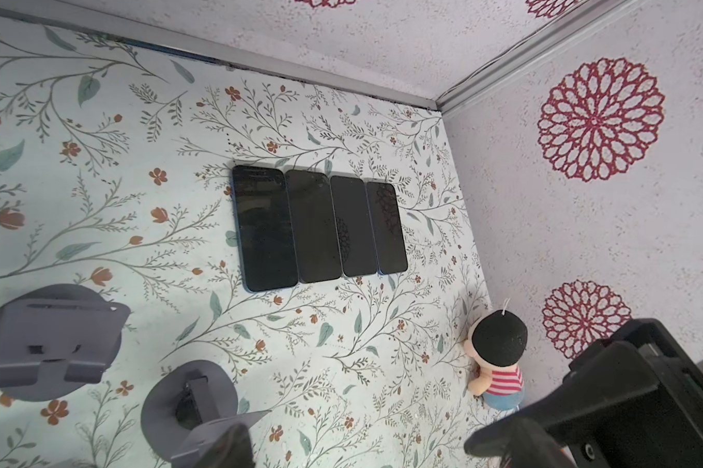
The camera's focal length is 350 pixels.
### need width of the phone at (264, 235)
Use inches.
2.6 in, roughly.

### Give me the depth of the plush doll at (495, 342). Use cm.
About 64.1 cm from the camera.

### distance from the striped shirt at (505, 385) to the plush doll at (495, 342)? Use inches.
That's roughly 3.1 in.

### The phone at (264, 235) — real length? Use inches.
Somewhere around 5.7 in.

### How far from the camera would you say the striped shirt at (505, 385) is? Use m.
Roughly 0.642 m from the viewpoint.

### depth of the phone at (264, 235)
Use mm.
About 428 mm from the camera.

